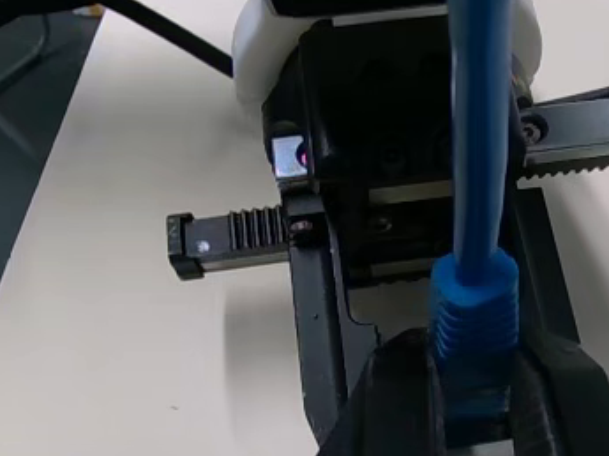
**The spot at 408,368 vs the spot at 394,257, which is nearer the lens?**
The spot at 408,368.

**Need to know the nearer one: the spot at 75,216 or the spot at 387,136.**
The spot at 387,136.

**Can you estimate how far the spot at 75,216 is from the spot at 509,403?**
19.8 cm.

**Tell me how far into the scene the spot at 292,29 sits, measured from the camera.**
12.8 cm.

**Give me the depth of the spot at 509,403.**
8.5 cm.

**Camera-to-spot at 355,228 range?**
13.5 cm.

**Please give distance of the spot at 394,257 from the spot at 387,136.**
3.3 cm.

